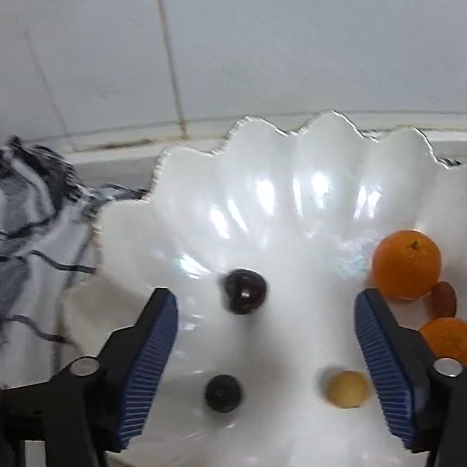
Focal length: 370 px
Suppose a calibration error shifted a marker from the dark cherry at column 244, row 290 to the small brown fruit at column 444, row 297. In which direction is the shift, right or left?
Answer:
right
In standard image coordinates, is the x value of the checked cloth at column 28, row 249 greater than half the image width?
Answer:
no
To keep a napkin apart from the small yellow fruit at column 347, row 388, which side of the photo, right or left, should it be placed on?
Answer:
left
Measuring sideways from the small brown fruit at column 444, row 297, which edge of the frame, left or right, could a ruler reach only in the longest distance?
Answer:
left
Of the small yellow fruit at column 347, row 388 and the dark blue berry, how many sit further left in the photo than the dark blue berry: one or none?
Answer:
none
